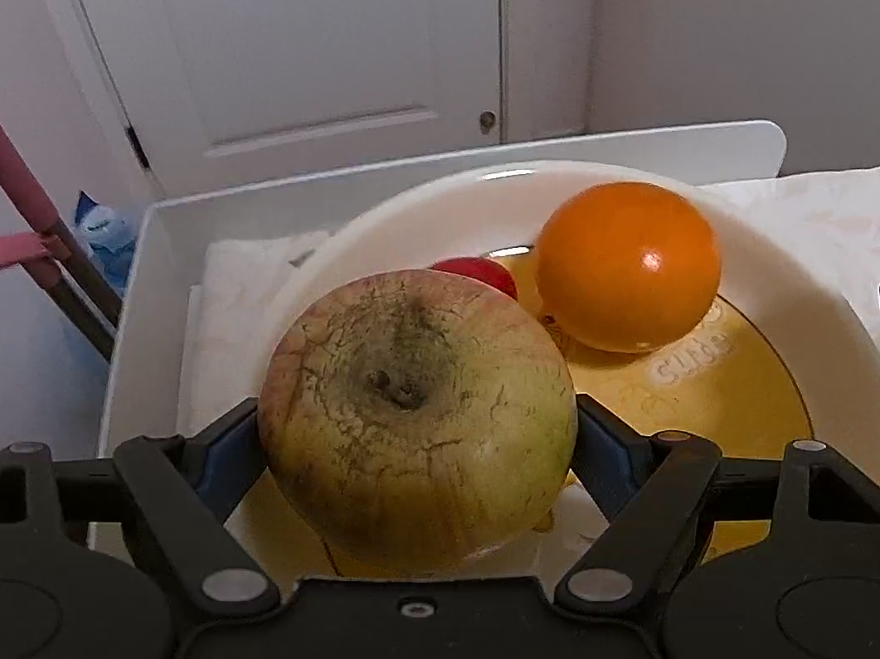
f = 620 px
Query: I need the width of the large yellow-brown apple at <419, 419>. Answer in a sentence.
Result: To grasp the large yellow-brown apple at <419, 419>, the gripper must open about 2.5 in.
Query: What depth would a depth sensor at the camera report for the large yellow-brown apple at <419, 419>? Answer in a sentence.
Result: By my estimate, the large yellow-brown apple at <419, 419> is 4.5 in from the camera.
